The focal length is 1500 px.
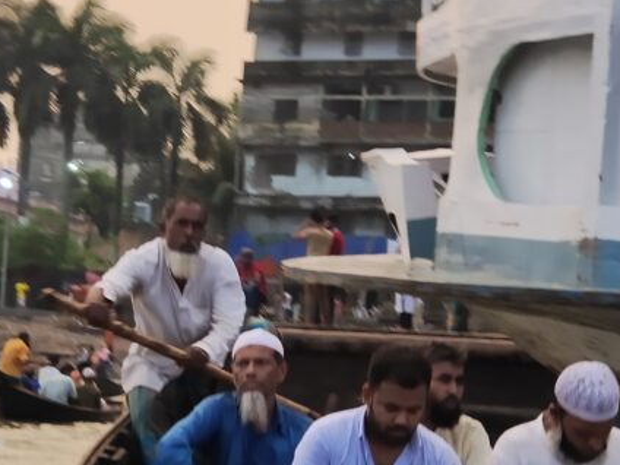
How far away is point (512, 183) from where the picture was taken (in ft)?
35.6

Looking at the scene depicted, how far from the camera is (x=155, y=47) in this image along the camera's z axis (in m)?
48.7

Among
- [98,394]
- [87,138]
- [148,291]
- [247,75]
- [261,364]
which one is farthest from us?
[87,138]

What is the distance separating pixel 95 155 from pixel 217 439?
63.0 metres

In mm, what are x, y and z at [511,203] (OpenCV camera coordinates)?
(1354, -191, 10254)

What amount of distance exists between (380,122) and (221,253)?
110 ft

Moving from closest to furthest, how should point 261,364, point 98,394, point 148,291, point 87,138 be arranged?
1. point 261,364
2. point 148,291
3. point 98,394
4. point 87,138

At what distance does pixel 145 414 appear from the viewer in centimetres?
744

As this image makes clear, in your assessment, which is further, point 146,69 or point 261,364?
point 146,69

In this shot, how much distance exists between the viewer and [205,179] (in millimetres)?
48522

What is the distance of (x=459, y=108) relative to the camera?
36.0 feet

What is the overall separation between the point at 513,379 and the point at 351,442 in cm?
731

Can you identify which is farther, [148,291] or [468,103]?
[468,103]

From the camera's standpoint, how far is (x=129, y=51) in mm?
48505

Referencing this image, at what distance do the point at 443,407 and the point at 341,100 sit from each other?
35172mm

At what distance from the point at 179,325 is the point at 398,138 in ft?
107

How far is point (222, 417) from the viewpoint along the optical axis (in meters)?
6.08

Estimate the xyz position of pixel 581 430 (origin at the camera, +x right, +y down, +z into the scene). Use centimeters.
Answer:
(84, 62, 471)

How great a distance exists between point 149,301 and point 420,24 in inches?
227

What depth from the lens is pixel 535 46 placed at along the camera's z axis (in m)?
10.7

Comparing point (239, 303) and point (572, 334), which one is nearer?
point (239, 303)

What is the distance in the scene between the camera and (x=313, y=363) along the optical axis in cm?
1229

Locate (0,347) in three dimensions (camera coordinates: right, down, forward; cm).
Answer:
(-795, 295, 3819)
